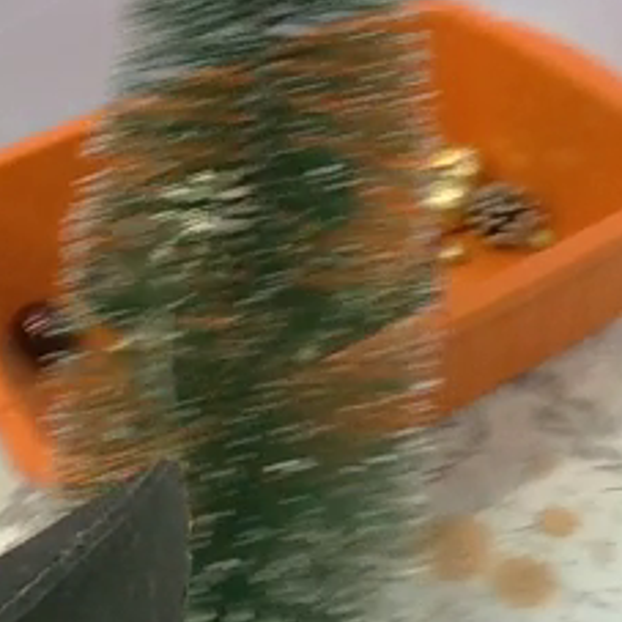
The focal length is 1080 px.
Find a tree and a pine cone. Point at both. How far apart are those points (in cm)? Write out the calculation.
Tree: pixel (253, 283), depth ≈ 27.2 cm
Pine cone: pixel (502, 215), depth ≈ 65.7 cm
Gap across the image ≈ 11.4 cm
Depth gap = 65.7 − 27.2 = 38.5 cm
Distance = √(gap across the image² + depth gap²) = √(11.4² + 38.5²) = 40.2 cm
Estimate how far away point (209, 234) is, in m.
0.27
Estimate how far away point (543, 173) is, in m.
0.68
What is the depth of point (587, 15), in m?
0.80
